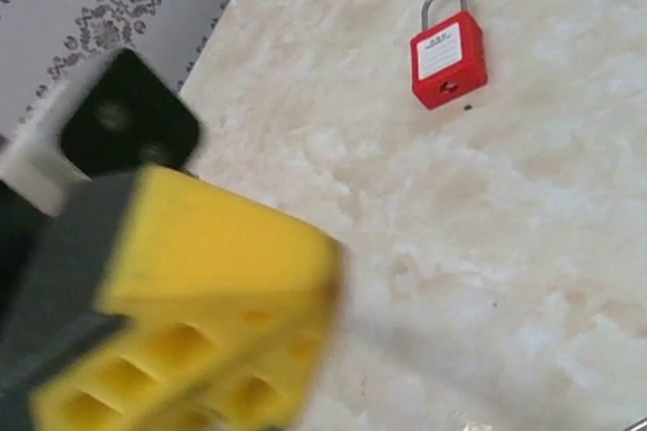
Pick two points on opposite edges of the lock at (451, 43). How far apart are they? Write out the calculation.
True size: about 4.2 cm
Edges: (410, 49), (482, 40)
Size in pixels = sqrt((482 - 410)^2 + (49 - 40)^2) = 73 px
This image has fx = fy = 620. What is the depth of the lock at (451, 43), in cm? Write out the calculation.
Distance = focal length * true size / size in pixels = 620 * 4.2 / 73 = 35.7 cm
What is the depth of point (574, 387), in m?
0.26
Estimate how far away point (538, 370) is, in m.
0.27
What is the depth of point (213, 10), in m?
0.73
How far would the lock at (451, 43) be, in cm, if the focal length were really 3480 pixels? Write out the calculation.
Distance = focal length * true size / size in pixels = 3480 * 4.2 / 73 = 200.2 cm
